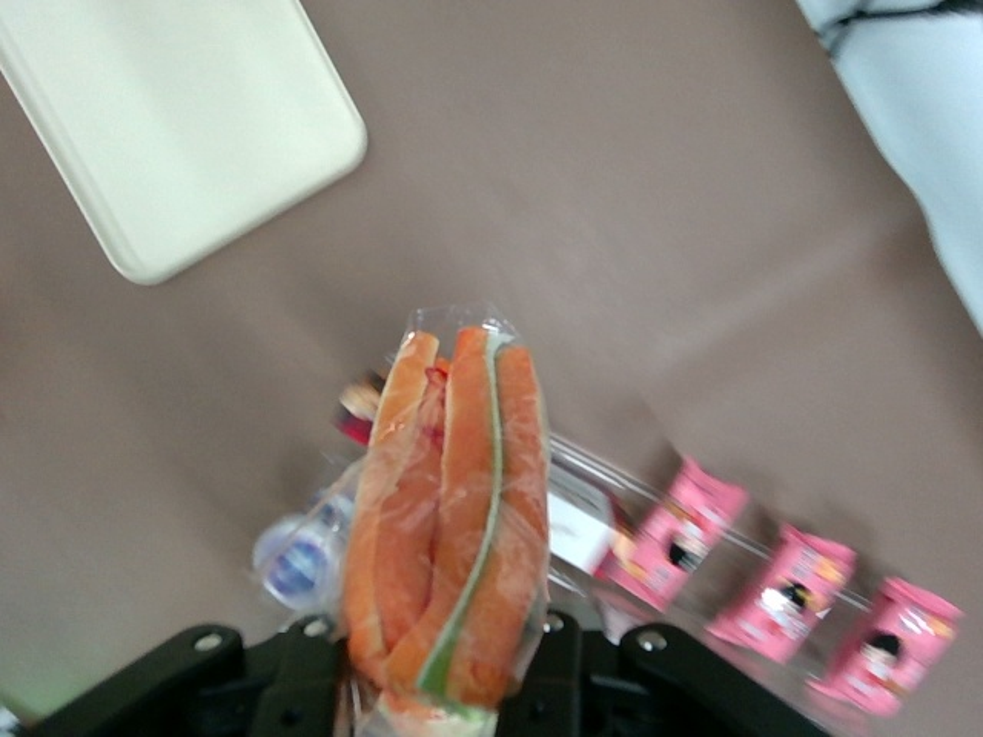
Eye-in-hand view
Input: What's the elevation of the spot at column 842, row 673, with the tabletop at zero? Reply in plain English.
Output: Measured up from the tabletop, the spot at column 842, row 673 is at 6.0 cm.
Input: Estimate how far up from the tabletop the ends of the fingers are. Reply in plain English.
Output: To bring its tips level with the tabletop, the hand must descend 38.7 cm.
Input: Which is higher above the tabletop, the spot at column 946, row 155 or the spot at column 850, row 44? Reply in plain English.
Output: The one that's higher is the spot at column 946, row 155.
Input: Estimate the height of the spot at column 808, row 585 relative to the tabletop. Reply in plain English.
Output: Measured up from the tabletop, the spot at column 808, row 585 is at 6.7 cm.
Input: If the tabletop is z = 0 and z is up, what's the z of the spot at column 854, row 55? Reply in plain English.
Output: The spot at column 854, row 55 is 1.6 cm above the tabletop.
